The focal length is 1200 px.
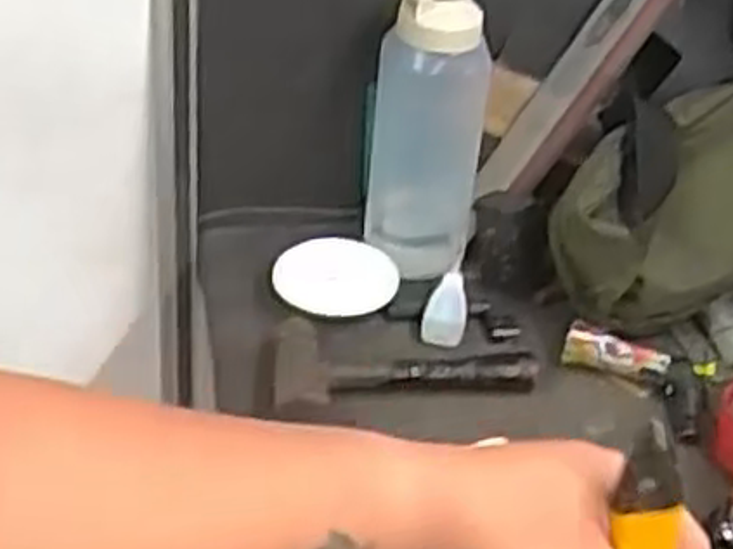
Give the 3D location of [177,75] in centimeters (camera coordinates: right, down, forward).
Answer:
(-16.6, -17.5, 105.3)

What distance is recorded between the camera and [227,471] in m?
0.434

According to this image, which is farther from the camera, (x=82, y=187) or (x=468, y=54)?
(x=82, y=187)

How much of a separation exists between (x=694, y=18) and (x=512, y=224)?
234 millimetres

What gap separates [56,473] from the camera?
396mm

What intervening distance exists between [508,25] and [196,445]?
693 mm

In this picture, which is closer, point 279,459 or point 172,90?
point 279,459

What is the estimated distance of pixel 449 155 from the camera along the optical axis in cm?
99.9

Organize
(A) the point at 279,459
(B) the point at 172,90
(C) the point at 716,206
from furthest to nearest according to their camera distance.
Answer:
(B) the point at 172,90 > (C) the point at 716,206 > (A) the point at 279,459

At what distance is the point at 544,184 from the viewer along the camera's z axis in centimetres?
106.1

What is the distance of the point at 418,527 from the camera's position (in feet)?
1.528

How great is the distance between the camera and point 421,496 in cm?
46.8

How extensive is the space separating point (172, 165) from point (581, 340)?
40.8cm

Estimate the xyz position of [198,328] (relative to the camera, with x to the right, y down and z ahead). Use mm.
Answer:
(-155, 49, 1118)

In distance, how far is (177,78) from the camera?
105.5 cm

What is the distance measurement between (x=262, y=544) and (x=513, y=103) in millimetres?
683

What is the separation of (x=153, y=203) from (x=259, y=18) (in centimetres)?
19.7

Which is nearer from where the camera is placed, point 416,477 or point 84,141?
point 416,477

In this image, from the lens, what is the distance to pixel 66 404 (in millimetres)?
414

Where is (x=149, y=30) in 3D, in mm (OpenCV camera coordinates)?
(-182, -205, 1005)

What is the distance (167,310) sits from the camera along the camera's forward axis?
1.125 meters

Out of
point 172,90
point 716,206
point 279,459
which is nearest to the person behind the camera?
point 279,459

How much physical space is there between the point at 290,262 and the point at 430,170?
5.58 inches
